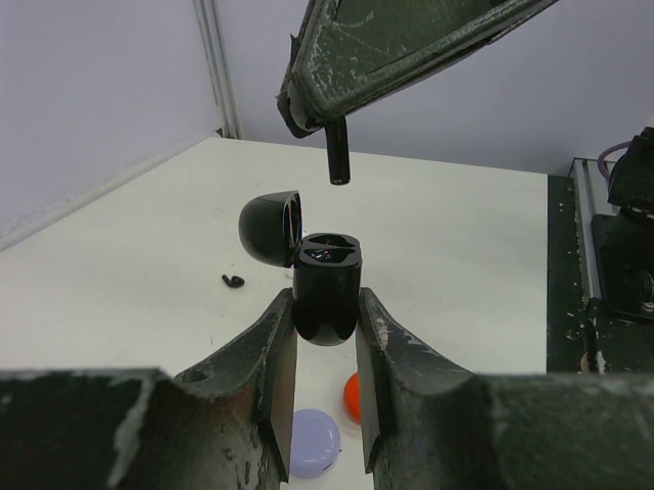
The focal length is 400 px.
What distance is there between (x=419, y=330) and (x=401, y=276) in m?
0.085

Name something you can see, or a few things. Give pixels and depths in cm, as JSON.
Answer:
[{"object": "charging case", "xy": [327, 267], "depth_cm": 11.4}, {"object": "red disc", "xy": [349, 396], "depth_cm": 31.9}, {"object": "loose earbud", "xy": [234, 280], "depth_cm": 46.6}, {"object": "lavender disc", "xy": [312, 441], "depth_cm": 29.1}, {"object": "held earbud", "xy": [337, 153], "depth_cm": 10.9}]

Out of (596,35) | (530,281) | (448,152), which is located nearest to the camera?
(530,281)

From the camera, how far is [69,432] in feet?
0.102

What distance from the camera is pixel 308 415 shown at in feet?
1.015

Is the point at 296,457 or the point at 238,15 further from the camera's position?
the point at 238,15

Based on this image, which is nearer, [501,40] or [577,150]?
[501,40]

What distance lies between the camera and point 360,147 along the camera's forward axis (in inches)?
33.67

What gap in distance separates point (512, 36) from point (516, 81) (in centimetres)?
7.2

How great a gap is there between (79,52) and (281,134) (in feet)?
1.367

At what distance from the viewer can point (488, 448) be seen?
0.036 meters

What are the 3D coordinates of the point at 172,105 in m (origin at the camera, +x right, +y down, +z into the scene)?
(-0.325, -0.280, 0.799)

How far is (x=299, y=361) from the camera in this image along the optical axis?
372 millimetres

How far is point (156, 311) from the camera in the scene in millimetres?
439

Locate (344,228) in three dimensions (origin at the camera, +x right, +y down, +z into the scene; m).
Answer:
(0.016, -0.022, 0.559)

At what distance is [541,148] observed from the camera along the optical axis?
28.01 inches

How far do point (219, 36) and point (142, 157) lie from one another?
1.017 feet

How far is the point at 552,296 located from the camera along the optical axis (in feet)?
1.427
